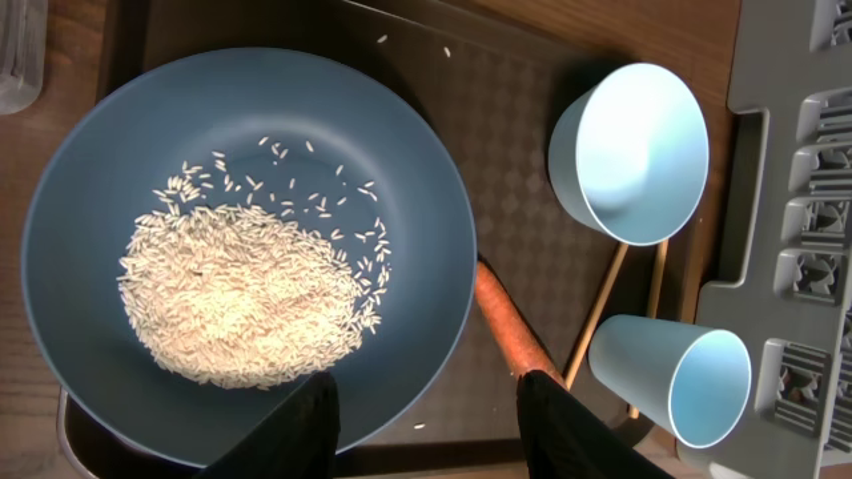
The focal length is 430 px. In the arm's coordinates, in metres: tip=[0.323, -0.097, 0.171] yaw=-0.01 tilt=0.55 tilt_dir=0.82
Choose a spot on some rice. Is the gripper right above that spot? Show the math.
Rice: at (241, 293)
Where the gripper would land: (314, 281)
Gap right in the picture ≈ -0.039 m
Gap up in the picture ≈ -0.004 m
Picture right, in the arm's axes = (cos(yaw), sin(yaw)) = (cos(-0.01), sin(-0.01)) = (1.000, -0.010)
Picture up, in the arm's axes = (-sin(yaw), cos(yaw)) = (0.010, 1.000)
Move = gap right × picture right + gap up × picture up = -0.039 × (1.000, -0.010) + (-0.004) × (0.010, 1.000) = (-0.039, -0.004) m
Target = tip + move = (0.323, -0.097) + (-0.039, -0.004) = (0.284, -0.101) m
Distance to move = √((-0.039)² + (-0.004)²) = 0.039 m
Lined up (within 0.02 m)? 0.039 ≥ 0.02, so no
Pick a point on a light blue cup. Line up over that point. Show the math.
Light blue cup: at (629, 152)
Where the gripper would land: (314, 281)
Gap right in the picture ≈ 0.234 m
Gap up in the picture ≈ 0.089 m
Picture right, in the arm's axes = (cos(yaw), sin(yaw)) = (cos(-0.01), sin(-0.01)) = (1.000, -0.010)
Picture up, in the arm's axes = (-sin(yaw), cos(yaw)) = (0.010, 1.000)
Move = gap right × picture right + gap up × picture up = 0.234 × (1.000, -0.010) + 0.089 × (0.010, 1.000) = (0.235, 0.087) m
Target = tip + move = (0.323, -0.097) + (0.235, 0.087) = (0.558, -0.010) m
Distance to move = √(0.235² + 0.087²) = 0.251 m
Lined up before the move (within 0.02 m)? 0.251 ≥ 0.02, so no
